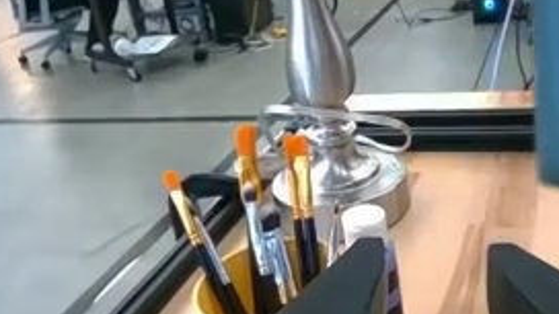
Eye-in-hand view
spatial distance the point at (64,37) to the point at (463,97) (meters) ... 4.556
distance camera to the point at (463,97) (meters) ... 0.803
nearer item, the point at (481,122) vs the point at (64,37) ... point at (481,122)
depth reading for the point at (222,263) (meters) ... 0.373
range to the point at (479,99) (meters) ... 0.782
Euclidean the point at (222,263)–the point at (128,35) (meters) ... 4.502
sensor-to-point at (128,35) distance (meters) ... 4.680
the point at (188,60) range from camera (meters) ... 4.577
